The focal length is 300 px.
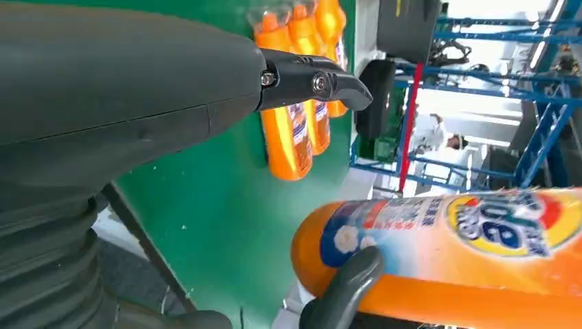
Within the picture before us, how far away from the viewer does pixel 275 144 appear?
0.456m

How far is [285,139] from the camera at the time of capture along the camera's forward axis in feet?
1.469

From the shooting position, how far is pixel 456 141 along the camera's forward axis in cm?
388.3

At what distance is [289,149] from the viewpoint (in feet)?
1.503

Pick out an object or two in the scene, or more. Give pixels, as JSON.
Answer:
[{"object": "held bottle", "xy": [467, 240]}]
